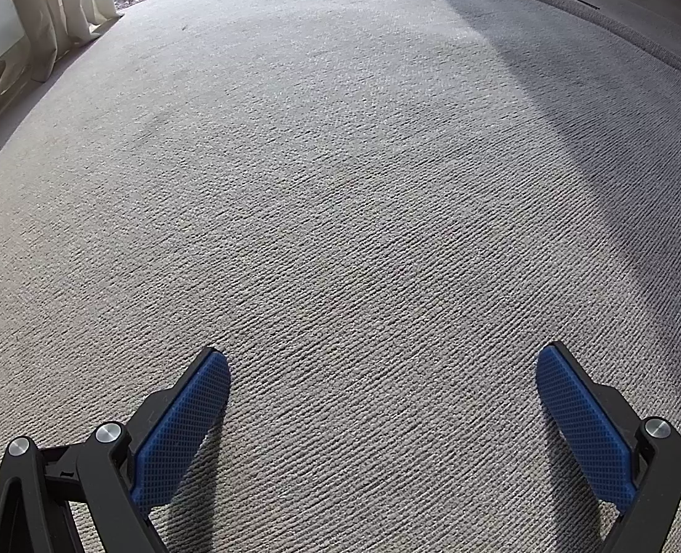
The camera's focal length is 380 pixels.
Operator: From this vantage point, how far off is the point at (x=364, y=530)?
Robot: 95 millimetres
Operator: Give me the range from the camera to the point at (x=423, y=497).
Robot: 98 millimetres
Operator: Work out how far the point at (x=279, y=531) is from the camera's viewpoint.
Robot: 97 millimetres
Operator: Report the depth value at the point at (x=646, y=435).
Robot: 58 millimetres
Operator: From this vantage point, how far off is the point at (x=179, y=364)?
Robot: 131 millimetres
Operator: Find the distance between the point at (x=423, y=497) and the point at (x=349, y=407).
Robot: 37 millimetres
Operator: The point at (x=508, y=251) — depth?
Robot: 139 millimetres
Operator: Guess how far the point at (x=349, y=407) is from the lens.
Robot: 117 millimetres
